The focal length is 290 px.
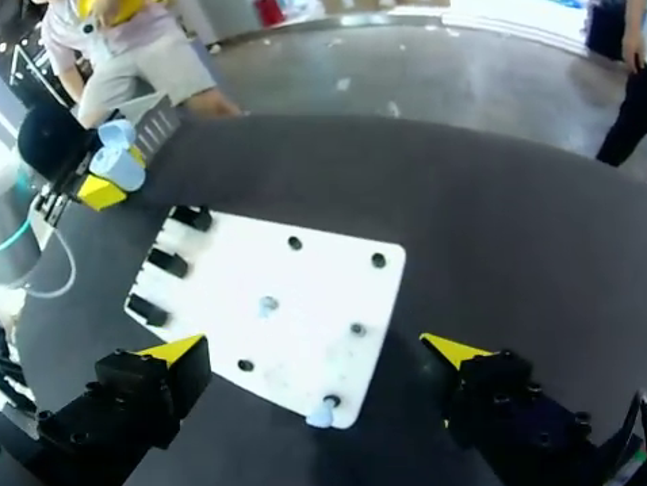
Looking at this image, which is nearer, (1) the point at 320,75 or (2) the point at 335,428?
(2) the point at 335,428

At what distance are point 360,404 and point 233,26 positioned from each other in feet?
12.367

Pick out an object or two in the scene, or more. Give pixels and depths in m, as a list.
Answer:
- board (317, 305): 0.237 m
- earbud (318, 416): 0.166 m

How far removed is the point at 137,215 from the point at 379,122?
0.380 m

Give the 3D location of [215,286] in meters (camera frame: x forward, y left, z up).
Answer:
(0.276, 0.109, -0.044)

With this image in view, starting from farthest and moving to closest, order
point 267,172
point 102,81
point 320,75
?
1. point 320,75
2. point 102,81
3. point 267,172

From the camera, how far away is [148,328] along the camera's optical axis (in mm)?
278

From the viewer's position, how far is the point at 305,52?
2.089 meters

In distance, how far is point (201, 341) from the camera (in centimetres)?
9.3

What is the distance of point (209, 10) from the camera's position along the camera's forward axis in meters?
2.321

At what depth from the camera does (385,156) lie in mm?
303

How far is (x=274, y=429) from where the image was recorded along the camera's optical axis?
0.201 m

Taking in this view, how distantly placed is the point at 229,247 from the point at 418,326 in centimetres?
20.4

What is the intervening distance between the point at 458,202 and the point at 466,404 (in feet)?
0.731

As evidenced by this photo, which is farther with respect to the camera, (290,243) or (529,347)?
(290,243)

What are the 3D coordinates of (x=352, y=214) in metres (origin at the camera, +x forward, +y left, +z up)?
(0.278, -0.028, 0.028)

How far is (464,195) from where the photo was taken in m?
0.254

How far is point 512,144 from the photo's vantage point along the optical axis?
26.5 cm
